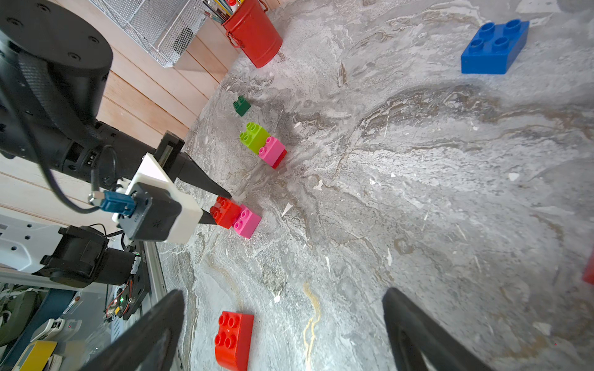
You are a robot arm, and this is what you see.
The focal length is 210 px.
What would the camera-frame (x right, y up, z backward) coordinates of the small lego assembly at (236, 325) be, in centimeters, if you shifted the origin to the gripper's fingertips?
(-5.1, -8.7, -11.9)

